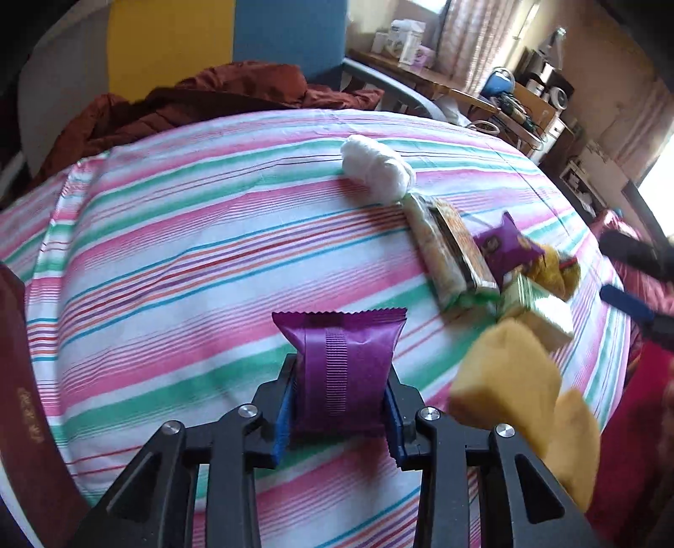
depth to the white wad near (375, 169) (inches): 7.4
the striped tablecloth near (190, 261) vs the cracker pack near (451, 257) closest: striped tablecloth
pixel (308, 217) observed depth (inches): 7.0
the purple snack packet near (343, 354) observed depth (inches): 3.4
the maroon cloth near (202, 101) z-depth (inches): 10.6
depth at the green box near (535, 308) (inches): 5.6
